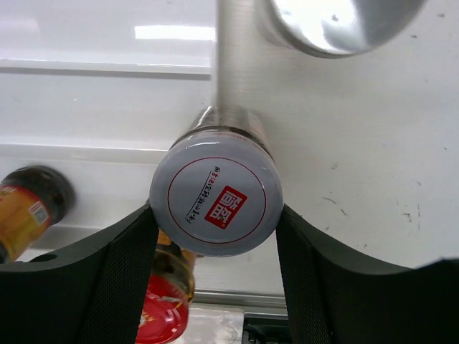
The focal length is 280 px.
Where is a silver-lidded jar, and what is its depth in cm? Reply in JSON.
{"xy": [215, 204], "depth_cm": 12.9}
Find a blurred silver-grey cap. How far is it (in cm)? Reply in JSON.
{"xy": [337, 21], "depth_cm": 9.5}
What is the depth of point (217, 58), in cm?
23.6
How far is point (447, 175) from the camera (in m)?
0.274
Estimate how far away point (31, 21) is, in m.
0.229
